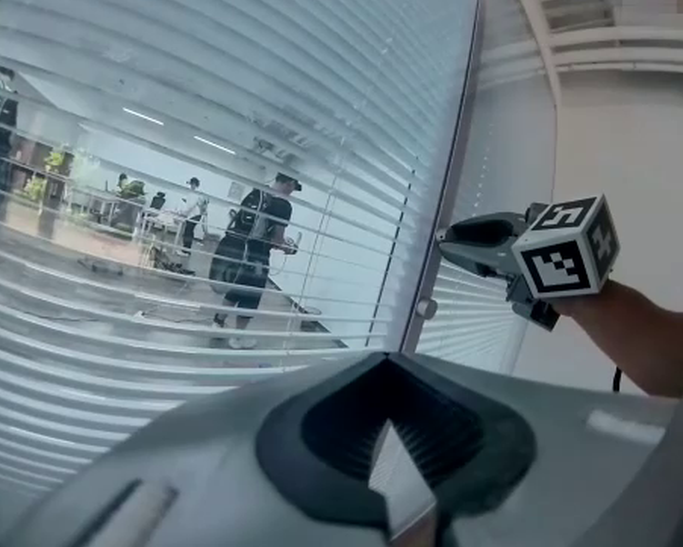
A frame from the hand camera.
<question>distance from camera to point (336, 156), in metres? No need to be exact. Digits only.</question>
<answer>0.23</answer>
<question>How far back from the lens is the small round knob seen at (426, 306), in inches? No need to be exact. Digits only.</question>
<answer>12</answer>
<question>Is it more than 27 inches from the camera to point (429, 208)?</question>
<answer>no</answer>
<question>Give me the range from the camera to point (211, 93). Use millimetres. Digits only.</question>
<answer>149</answer>
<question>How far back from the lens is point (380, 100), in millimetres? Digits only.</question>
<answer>232</answer>
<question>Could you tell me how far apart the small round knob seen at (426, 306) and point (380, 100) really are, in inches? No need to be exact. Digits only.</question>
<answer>11</answer>
